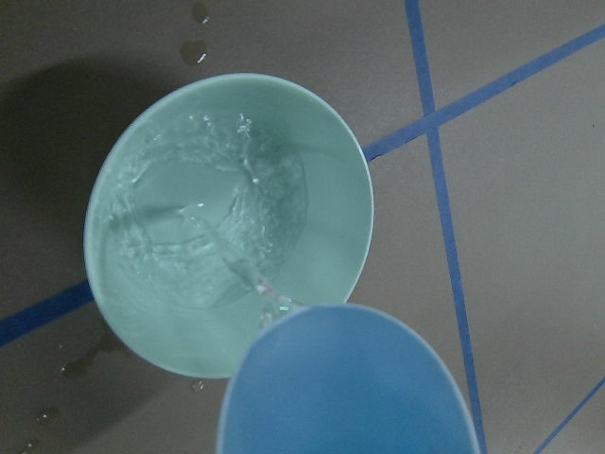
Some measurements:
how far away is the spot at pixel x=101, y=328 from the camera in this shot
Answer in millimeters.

192 millimeters

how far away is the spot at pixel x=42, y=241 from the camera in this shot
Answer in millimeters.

172 millimeters

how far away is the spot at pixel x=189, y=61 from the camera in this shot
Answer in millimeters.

186 millimeters

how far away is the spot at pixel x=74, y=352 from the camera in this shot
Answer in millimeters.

188 millimeters

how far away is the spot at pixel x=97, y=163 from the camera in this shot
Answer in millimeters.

177 millimeters

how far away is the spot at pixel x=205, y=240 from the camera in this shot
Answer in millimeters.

205 millimeters

